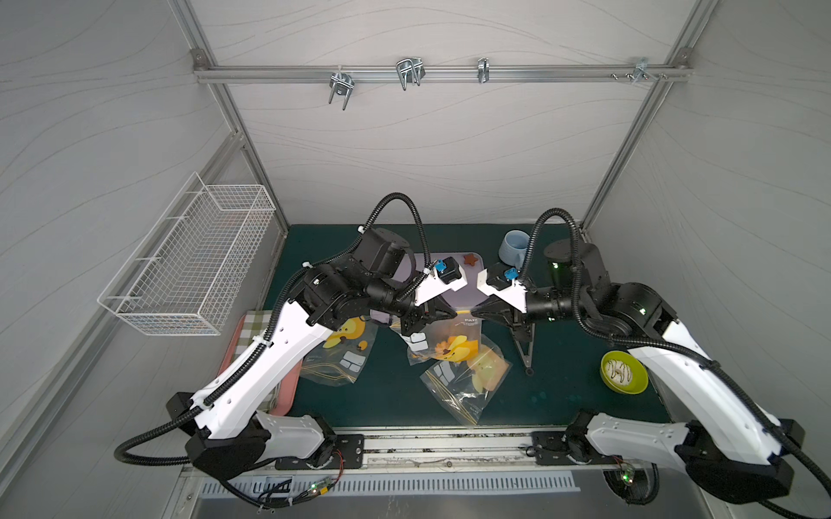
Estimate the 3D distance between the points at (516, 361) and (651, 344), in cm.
54.2
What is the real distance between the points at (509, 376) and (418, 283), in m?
0.548
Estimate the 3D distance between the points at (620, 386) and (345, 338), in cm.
76.4
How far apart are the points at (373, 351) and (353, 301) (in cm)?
52.4
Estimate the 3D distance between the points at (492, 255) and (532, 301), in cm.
64.1
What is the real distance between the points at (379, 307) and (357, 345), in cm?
48.0
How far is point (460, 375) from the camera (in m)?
0.858
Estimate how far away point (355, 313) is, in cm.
43.5
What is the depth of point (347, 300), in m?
0.416
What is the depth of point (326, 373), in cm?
88.0
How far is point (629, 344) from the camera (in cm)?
40.9
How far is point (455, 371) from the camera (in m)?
0.874
